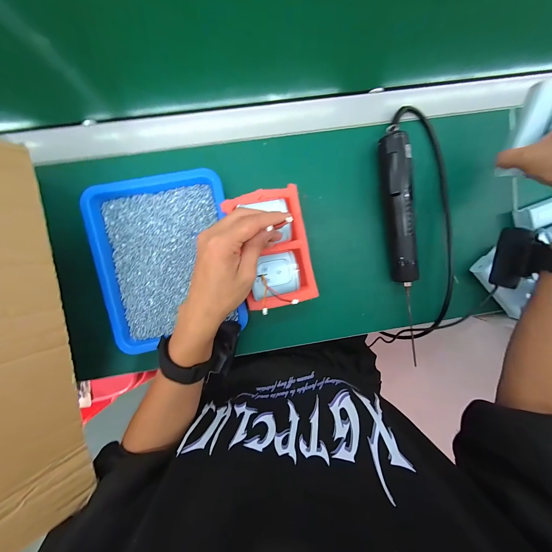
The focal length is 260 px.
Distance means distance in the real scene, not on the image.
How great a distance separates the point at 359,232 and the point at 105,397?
71.1cm

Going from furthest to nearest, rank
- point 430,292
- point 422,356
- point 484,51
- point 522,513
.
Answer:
point 484,51 > point 422,356 > point 430,292 > point 522,513

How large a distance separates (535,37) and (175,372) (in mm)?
2386

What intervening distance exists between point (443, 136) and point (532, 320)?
0.37 metres

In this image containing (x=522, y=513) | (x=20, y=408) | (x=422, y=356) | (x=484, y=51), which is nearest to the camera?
(x=522, y=513)

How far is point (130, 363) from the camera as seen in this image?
14.50 inches

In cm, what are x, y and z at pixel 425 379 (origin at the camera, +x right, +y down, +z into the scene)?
(38.0, 26.4, 65.2)

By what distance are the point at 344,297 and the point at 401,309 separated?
0.08 meters

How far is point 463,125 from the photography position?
0.44 m

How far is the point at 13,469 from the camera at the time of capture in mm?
230

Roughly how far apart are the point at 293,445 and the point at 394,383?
0.54 meters

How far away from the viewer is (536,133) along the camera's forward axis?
30.2 cm

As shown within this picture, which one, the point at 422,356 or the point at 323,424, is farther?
the point at 422,356

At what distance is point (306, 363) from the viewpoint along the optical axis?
410mm

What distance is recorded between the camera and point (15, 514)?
231mm

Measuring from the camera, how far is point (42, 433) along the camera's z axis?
0.801 ft

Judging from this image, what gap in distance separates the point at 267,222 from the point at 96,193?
0.24 metres

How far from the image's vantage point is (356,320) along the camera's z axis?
38.4 cm

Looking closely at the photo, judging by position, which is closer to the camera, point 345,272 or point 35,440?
point 35,440

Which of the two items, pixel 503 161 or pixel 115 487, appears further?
pixel 503 161

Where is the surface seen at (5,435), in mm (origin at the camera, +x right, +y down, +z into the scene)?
(-237, 140, 225)

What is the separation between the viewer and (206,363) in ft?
0.94

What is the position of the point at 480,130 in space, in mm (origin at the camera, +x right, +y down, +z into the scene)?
(337, -240, 422)
